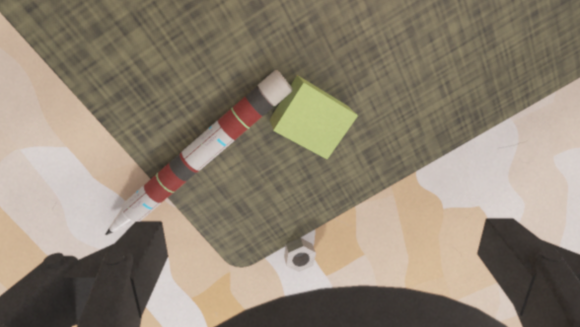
**Question:** Quick one: depth of the block seen at (312, 118), in cm? Roughly is fine.
**Answer:** about 21 centimetres

**Question:** Quick one: depth of the nut seen at (300, 260), in cm? Roughly is fine.
**Answer:** about 27 centimetres

**Question:** Quick one: depth of the marker seen at (202, 150), in cm? Roughly is fine.
**Answer:** about 21 centimetres

**Question:** Quick one: depth of the spot at pixel (181, 2), in cm? Roughly is fine.
**Answer:** about 19 centimetres

**Question:** Quick one: depth of the spot at pixel (548, 7), in cm? Roughly is fine.
**Answer:** about 23 centimetres

